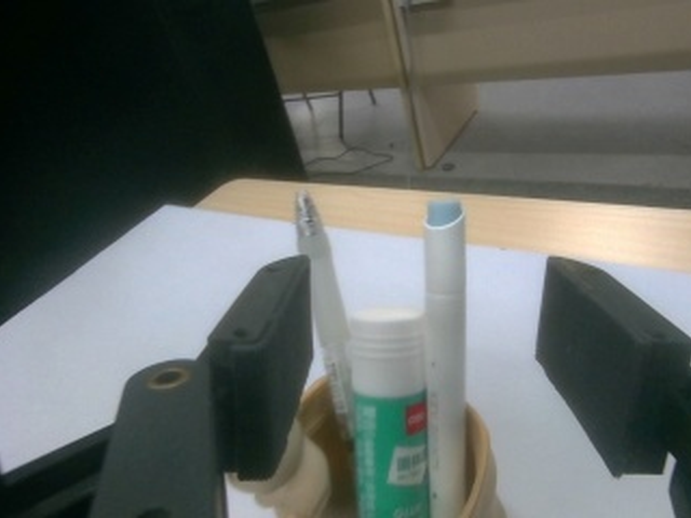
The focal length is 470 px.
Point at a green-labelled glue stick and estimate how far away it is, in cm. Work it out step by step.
Pixel: (389, 411)
Edge pixels: (355, 415), (426, 413)
Size in pixels = sqrt((426 - 355)^2 + (415 - 413)^2) = 71 px
Real size ≈ 2.3 cm
Distance from the camera = focal length * real size / size in pixels = 470 * 2.3 / 71 = 15.2 cm
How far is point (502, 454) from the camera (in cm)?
22.4
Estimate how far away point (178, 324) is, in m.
0.359
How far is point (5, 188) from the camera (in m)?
0.701
